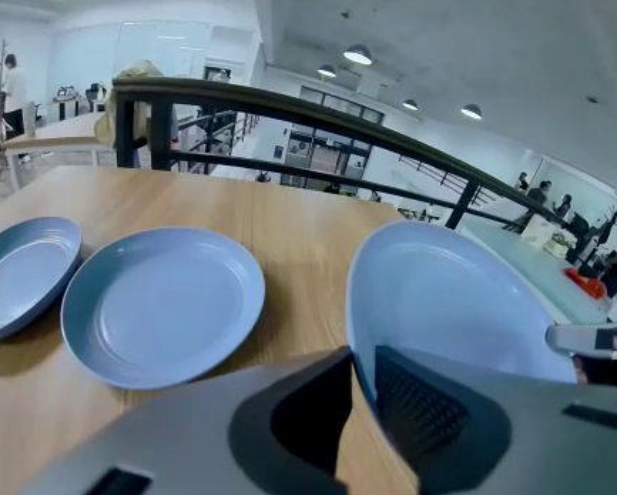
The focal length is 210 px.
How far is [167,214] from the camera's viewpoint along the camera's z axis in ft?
1.350

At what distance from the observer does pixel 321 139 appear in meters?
6.586

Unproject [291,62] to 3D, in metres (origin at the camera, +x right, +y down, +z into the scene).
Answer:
(-0.714, -5.001, 4.822)

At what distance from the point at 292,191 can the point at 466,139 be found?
6.342m

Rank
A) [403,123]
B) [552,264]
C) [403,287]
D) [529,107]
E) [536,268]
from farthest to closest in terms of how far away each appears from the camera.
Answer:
[403,123] > [529,107] > [552,264] > [536,268] > [403,287]

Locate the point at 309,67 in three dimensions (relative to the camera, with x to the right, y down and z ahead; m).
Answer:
(-0.198, -4.939, 4.932)

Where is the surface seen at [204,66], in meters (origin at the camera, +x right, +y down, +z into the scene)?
(-2.272, -3.523, 3.461)

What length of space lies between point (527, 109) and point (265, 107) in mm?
5566

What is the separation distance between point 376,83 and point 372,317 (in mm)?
7070

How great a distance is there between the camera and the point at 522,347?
0.132 m

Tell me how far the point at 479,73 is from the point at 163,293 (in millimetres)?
5831

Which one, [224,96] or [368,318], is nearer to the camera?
[368,318]

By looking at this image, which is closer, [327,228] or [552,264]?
[327,228]

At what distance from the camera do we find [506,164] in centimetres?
356.4

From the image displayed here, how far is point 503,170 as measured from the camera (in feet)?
11.960

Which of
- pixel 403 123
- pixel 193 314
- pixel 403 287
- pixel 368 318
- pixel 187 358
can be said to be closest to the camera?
pixel 368 318

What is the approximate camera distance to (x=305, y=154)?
22.468 feet

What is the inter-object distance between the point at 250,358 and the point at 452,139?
693.5 cm

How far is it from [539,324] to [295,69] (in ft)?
23.196

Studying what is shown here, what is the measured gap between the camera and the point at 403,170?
643.5cm

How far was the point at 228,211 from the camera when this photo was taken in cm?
46.8

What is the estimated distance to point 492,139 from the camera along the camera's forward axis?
12.357 feet

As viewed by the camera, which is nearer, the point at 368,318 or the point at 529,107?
the point at 368,318
